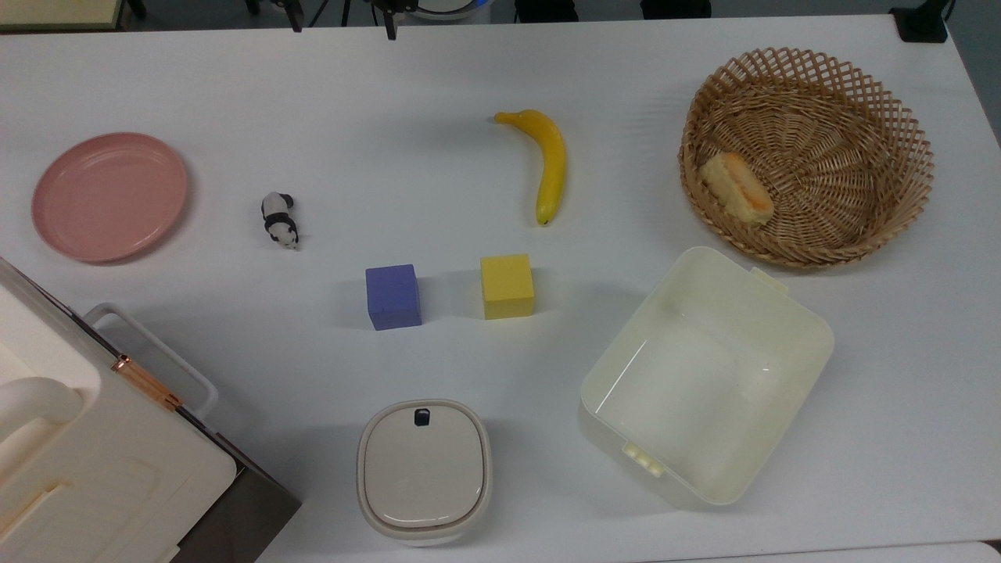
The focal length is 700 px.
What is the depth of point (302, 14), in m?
0.681
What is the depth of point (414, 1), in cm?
62.8
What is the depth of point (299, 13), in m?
0.671
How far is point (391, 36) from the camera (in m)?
0.674
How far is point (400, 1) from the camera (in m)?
0.625
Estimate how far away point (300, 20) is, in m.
0.676
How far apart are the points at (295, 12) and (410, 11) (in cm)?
11.6
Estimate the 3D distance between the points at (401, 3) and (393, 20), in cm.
3.2
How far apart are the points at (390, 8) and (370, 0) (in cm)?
2.2
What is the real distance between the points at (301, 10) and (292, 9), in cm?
2.5
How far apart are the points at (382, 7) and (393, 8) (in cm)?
1.1
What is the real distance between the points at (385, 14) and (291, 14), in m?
0.092
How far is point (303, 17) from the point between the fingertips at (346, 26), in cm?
4.3
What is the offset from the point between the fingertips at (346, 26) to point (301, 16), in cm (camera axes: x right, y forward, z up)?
-4.2, -0.6, 0.8
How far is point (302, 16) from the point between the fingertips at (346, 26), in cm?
4.3
